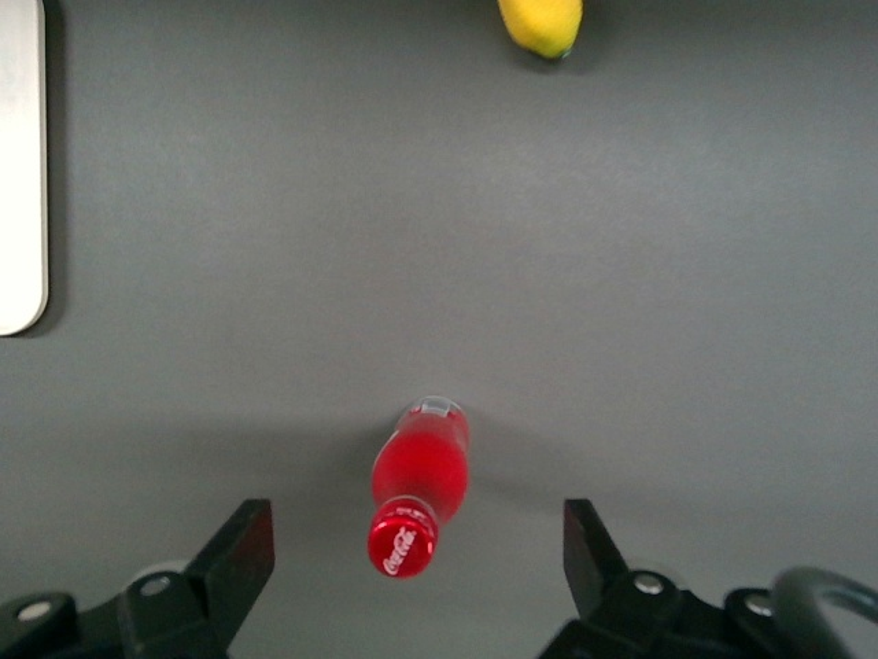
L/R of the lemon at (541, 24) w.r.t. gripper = Right.
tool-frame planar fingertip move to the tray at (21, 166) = 30.6 cm left; 14.3 cm up.
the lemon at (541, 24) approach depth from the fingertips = 21.0 cm.
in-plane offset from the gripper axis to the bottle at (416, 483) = 0.4 cm left; 2.5 cm down.
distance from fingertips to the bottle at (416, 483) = 8.1 cm.
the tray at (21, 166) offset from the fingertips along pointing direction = 25.2 cm.
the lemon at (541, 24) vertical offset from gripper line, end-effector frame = 22.4 cm up.
